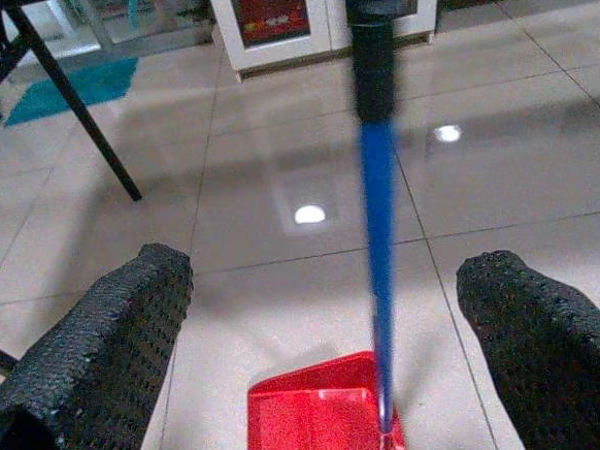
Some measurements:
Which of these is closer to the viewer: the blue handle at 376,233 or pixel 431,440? The blue handle at 376,233 is in front.
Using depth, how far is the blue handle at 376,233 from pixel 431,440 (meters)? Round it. 0.55 m
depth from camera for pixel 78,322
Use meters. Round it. Looks like 0.07 m.
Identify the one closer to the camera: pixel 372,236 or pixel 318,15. Should be pixel 372,236.
